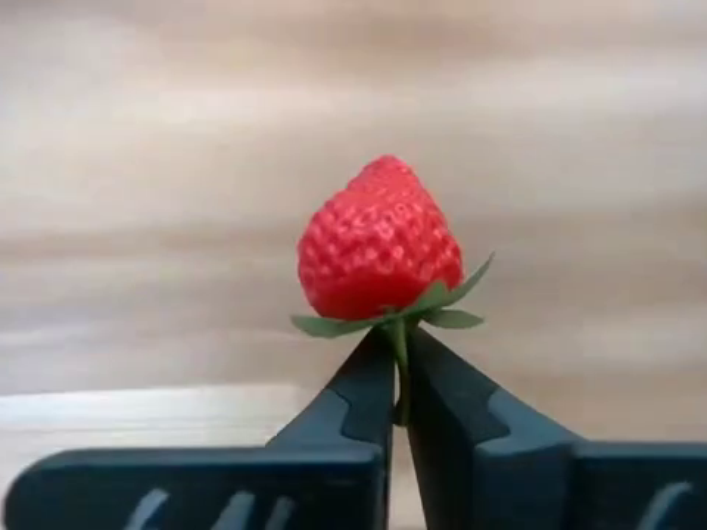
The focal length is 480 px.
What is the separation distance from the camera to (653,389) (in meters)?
0.157

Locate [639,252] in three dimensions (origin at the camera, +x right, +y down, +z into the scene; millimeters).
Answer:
(96, -4, 158)

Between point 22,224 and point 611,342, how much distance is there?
0.673 ft

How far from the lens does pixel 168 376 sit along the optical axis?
162 millimetres

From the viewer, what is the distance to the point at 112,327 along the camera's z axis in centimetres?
16.3

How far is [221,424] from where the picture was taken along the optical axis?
16.1 centimetres

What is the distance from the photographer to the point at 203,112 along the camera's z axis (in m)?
0.164

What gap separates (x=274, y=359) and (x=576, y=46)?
14.8cm

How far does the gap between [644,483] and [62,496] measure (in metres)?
0.044

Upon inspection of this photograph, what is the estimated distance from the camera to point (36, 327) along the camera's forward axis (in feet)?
0.538

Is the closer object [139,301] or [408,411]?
[408,411]

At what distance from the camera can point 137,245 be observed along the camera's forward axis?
0.538 ft

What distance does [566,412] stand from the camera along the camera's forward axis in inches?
6.20

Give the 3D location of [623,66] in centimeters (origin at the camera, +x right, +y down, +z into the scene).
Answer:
(9.2, -6.8, 16.0)

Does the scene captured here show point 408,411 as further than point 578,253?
No

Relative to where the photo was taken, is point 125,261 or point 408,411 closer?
point 408,411

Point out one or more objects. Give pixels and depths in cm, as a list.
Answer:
- red strawberry [377, 242]: 9.9 cm

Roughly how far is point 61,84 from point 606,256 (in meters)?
0.196
